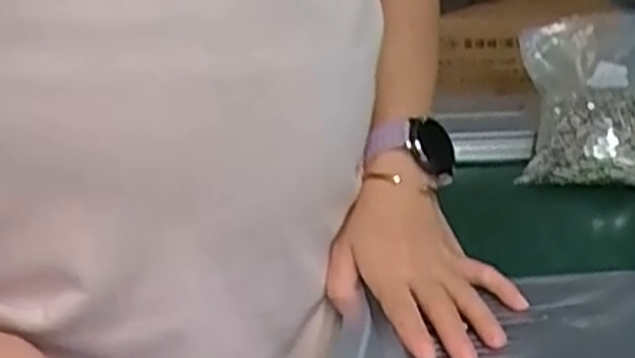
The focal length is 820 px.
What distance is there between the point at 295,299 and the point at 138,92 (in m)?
0.174

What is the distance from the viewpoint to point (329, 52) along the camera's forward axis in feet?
1.381

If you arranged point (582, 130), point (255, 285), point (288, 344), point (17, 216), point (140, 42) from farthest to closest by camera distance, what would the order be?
point (582, 130)
point (288, 344)
point (255, 285)
point (17, 216)
point (140, 42)

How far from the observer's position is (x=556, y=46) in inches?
33.26

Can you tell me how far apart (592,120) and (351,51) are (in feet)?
1.245

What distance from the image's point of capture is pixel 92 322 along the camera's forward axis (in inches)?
17.29

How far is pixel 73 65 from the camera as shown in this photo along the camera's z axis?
0.410 meters

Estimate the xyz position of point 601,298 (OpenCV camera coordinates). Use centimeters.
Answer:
(18.3, 7.7, 52.0)

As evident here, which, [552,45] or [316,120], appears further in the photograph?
[552,45]

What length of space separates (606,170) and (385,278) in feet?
1.084

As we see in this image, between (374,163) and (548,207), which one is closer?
(374,163)

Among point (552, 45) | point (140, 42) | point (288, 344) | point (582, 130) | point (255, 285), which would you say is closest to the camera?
point (140, 42)

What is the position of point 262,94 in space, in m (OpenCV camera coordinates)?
(-0.027, -0.041, 0.398)

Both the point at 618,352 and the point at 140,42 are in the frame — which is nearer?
the point at 140,42

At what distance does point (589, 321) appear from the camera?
1.629 feet

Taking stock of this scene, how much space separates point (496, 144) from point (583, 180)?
0.423 feet

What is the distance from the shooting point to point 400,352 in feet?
1.584

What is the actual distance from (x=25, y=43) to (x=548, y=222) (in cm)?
56.5

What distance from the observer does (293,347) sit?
54.3 cm

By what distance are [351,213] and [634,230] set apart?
0.328 m

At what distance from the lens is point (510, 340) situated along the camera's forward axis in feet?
1.568

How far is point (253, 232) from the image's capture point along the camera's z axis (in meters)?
0.445

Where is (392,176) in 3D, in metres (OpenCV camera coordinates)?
(0.053, -0.002, 0.577)
